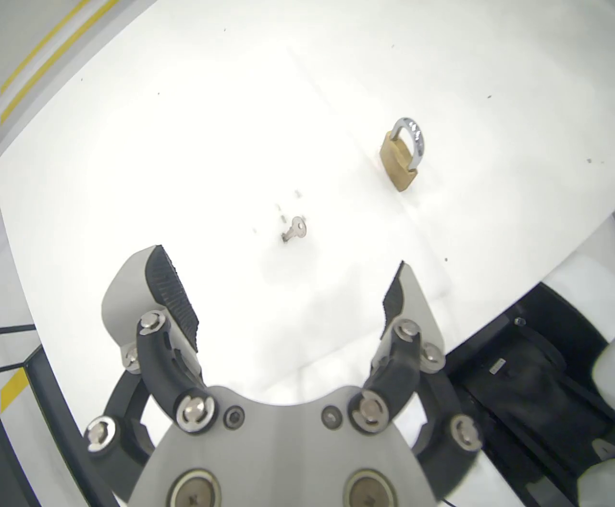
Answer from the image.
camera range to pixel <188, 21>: 11.3in
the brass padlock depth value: 7.4in
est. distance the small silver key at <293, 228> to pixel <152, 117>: 9.3in
